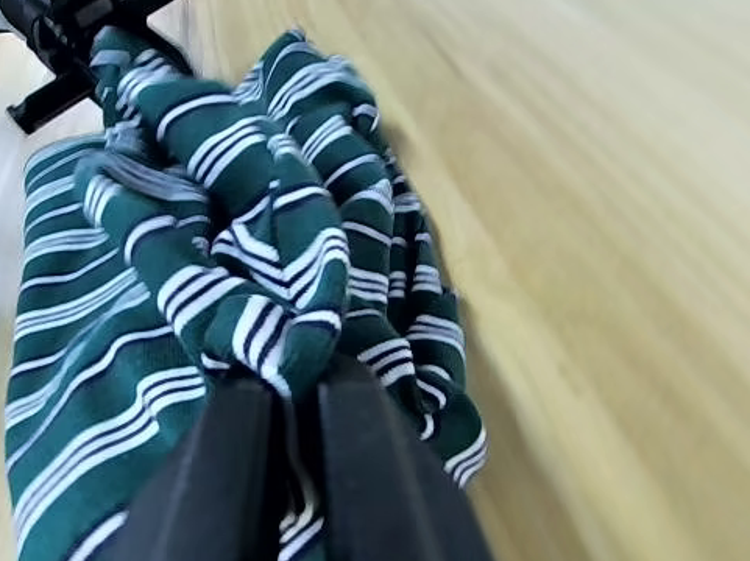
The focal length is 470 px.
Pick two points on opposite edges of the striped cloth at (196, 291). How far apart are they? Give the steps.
Real size ≈ 15.1 cm
Endpoints: (14, 363), (420, 204)
Apparent size = √((420 - 14)² + (363 - 204)²) = 436 px
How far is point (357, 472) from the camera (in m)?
0.064
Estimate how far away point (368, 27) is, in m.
0.286
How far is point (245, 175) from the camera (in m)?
0.141
